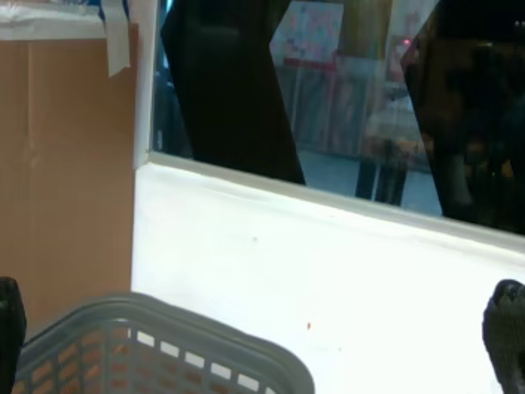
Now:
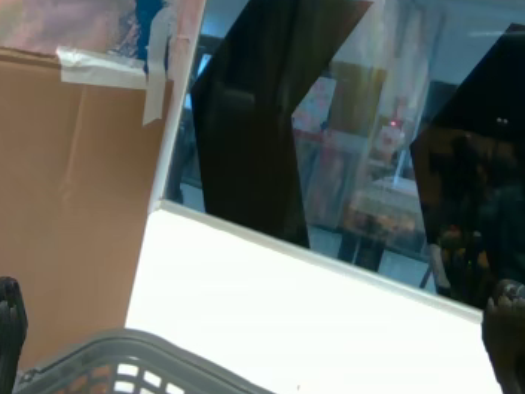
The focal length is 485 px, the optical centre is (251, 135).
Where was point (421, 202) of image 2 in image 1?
[419, 123]
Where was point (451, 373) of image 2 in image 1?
[467, 300]
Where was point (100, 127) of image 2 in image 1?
[59, 85]
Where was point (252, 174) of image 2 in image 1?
[237, 115]
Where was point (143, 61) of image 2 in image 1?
[97, 7]
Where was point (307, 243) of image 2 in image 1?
[303, 180]
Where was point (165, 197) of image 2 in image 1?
[152, 148]
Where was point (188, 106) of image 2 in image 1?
[160, 50]
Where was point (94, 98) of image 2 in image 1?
[45, 55]
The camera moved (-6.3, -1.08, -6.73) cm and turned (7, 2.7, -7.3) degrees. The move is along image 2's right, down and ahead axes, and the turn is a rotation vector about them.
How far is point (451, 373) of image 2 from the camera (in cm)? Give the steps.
Same point in image 1: (467, 300)
Lens distortion: small
Corrected for the turn = (467, 300) rotated by (-7, -2.7, 7.3) degrees = (424, 391)
Parallax in x = 424 - 451 = -27 px
Pixels from centre = 424 - 251 = 173 px
Depth = (focal length * move right - pixels from centre * move ahead) / parallax = (485 * (-6.3) - 173 * (-6.73)) / (-27) = (-3055.5 - (-1164.29)) / (-27) = -1891.21 / (-27) = 70.0 cm
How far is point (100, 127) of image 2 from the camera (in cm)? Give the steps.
Same point in image 1: (59, 85)
Lens distortion: small
Corrected for the turn = (59, 85) rotated by (-7, -2.7, 7.3) degrees = (38, 118)
Parallax in x = 38 - 100 = -62 px
Pixels from centre = 38 - 251 = -213 px
Depth = (focal length * move right - pixels from centre * move ahead) / parallax = (485 * (-6.3) - (-213) * (-6.73)) / (-62) = (-3055.5 - 1433.49) / (-62) = -4488.99 / (-62) = 72.4 cm
